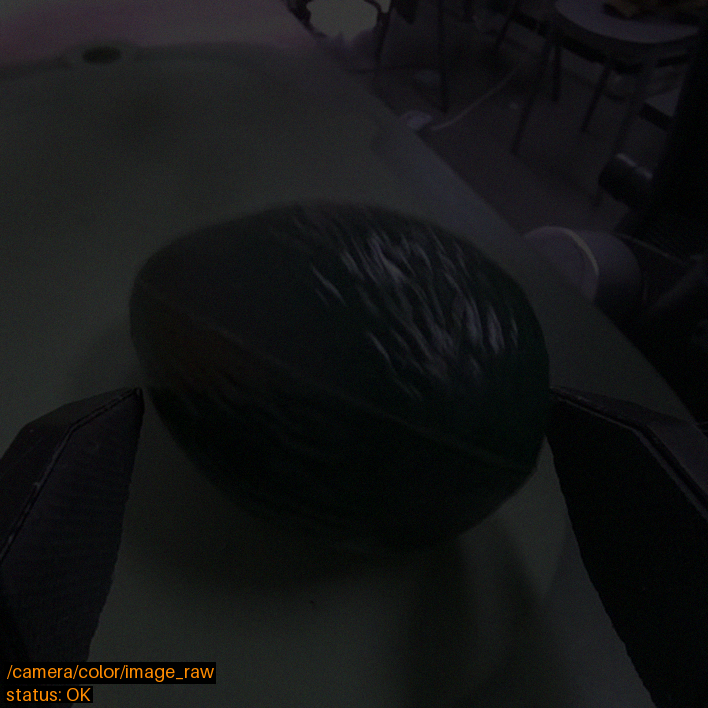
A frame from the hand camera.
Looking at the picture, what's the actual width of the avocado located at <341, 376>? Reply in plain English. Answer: The physical width of the avocado located at <341, 376> comes out to 6.5 cm.
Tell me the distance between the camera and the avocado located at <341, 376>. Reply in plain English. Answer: The image puts the avocado located at <341, 376> at a depth of 7.8 cm.
